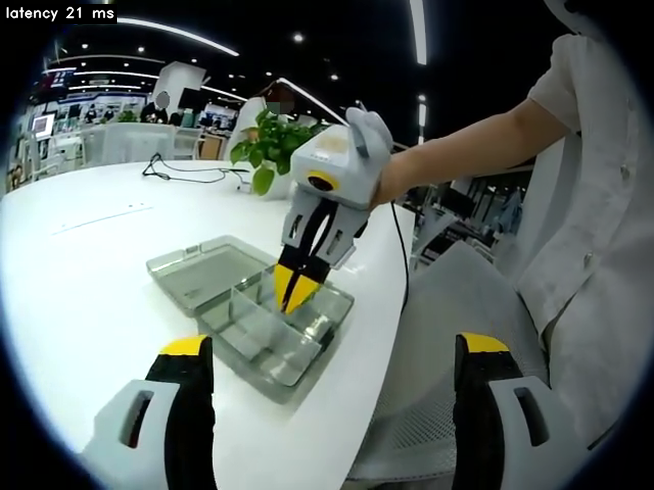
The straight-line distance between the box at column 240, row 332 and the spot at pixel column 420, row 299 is 31.4 centimetres.
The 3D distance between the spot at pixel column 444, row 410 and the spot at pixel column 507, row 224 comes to 271.4 centimetres.
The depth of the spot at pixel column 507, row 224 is 193.4 centimetres.
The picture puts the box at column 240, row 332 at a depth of 21.3 centimetres.
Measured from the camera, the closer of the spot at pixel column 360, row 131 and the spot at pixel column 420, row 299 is the spot at pixel column 360, row 131.
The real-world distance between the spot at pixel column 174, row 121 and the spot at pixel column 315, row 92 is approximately 322.5 centimetres.
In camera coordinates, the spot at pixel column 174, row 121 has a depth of 246.6 centimetres.
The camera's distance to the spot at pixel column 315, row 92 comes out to 417.5 centimetres.
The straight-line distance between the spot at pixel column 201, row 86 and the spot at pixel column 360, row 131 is 602.5 centimetres.
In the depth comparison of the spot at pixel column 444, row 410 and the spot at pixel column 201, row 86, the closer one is the spot at pixel column 444, row 410.
